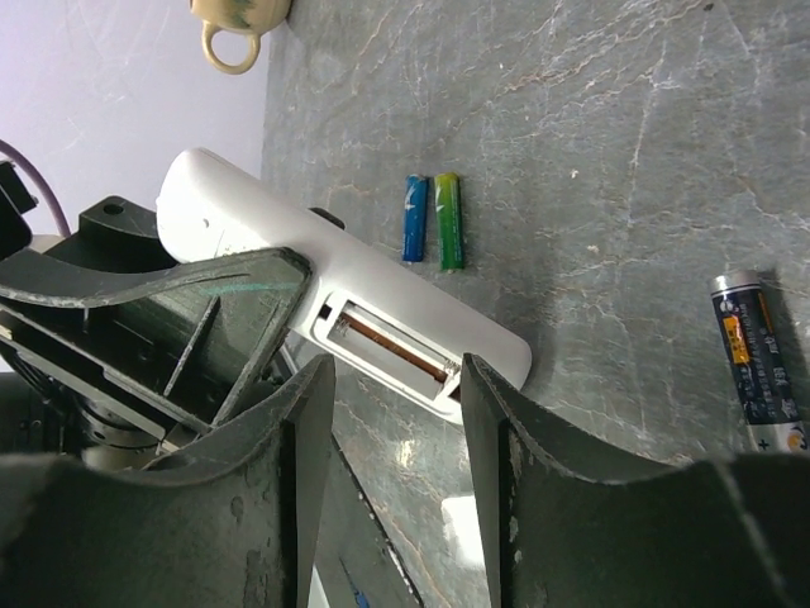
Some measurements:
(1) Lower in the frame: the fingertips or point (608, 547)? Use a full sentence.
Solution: In the frame, point (608, 547) appears lower than the fingertips.
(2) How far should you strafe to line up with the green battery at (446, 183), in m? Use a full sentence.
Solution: The left/right displacement of the green battery at (446, 183) relative to the tool tip is 0.022 m right.
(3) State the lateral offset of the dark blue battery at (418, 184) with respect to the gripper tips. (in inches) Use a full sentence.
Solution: The off-center distance of the dark blue battery at (418, 184) from the gripper centerline is 0.4 in right.
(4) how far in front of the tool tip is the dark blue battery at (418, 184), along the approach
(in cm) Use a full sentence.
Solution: The along-axis distance from the fingertips to the dark blue battery at (418, 184) works out to 11.5 cm.
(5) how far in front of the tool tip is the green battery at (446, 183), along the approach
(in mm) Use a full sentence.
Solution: Along where the gripper points, the separation between its tips and the green battery at (446, 183) is 97 mm.
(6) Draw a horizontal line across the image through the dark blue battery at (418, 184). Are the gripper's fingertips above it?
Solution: No.
